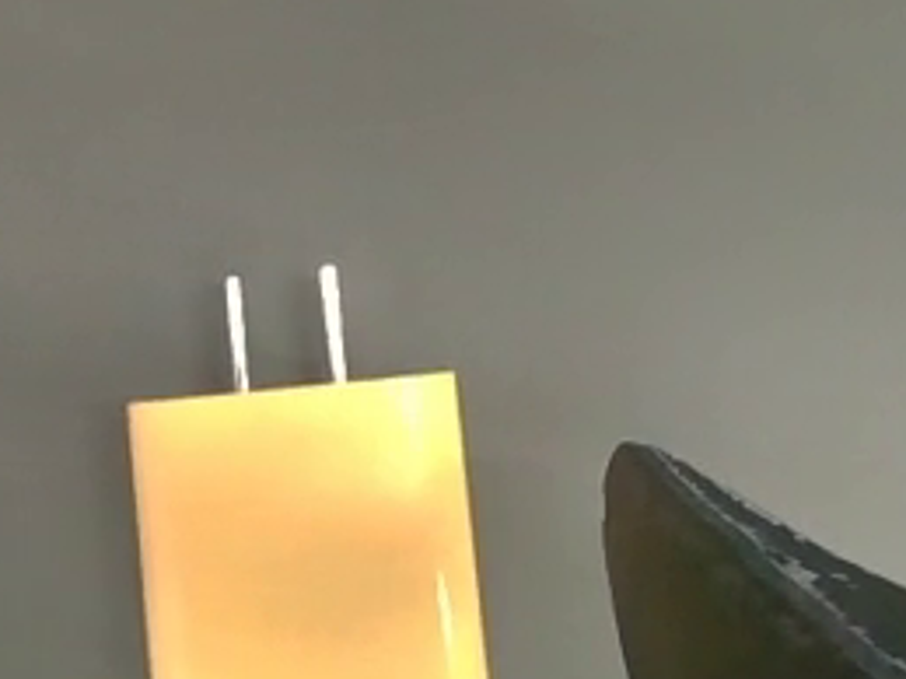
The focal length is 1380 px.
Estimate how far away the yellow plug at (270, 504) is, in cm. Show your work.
Actual size ≈ 4.3 cm
Edges: (139, 517), (466, 485)
Apparent size = √((466 − 139)² + (517 − 485)²) = 329 px
Distance = focal length × actual size / apparent size = 1380 × 4.3 / 329 = 18.0 cm
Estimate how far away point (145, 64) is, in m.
0.198
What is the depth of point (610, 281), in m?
0.193
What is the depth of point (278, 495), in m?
0.175
